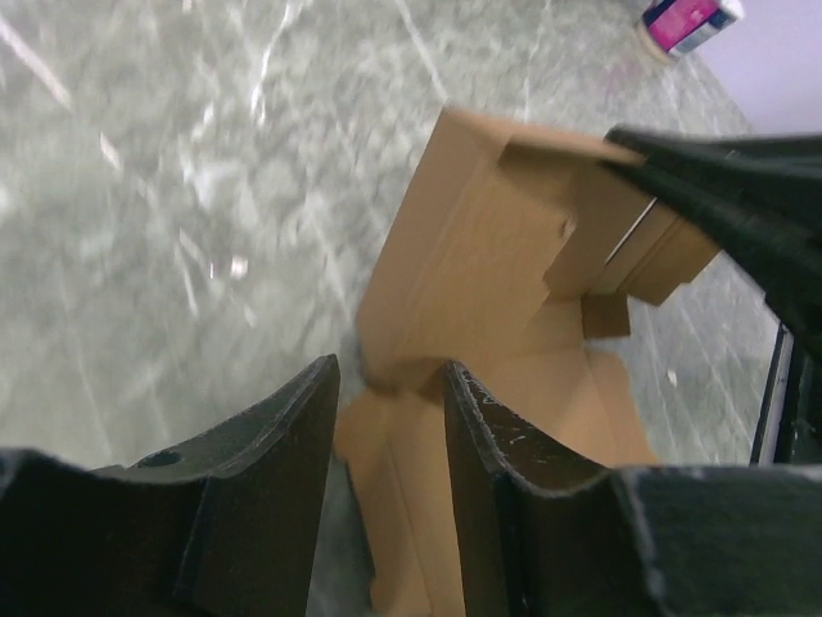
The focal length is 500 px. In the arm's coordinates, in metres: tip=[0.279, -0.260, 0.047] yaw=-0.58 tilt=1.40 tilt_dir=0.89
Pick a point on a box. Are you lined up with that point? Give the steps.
Box: pixel (475, 257)
Spot straight below the gripper: (343, 403)
Offset right in the picture ≈ 0.008 m
Offset up in the picture ≈ 0.023 m
Picture right, in the arm's axes = (cos(yaw), sin(yaw)) = (cos(-0.58), sin(-0.58)) = (0.836, -0.548)
Picture up, in the arm's axes = (-sin(yaw), cos(yaw)) = (0.548, 0.836)
Move = offset right × picture right + offset up × picture up = 0.008 × (0.836, -0.548) + 0.023 × (0.548, 0.836) = (0.019, 0.015) m
Target = tip + move = (0.279, -0.260) + (0.019, 0.015) = (0.298, -0.245) m
Distance to move = √(0.019² + 0.015²) = 0.024 m
Lined up (within 0.02 m)? 0.024 ≥ 0.02, so no
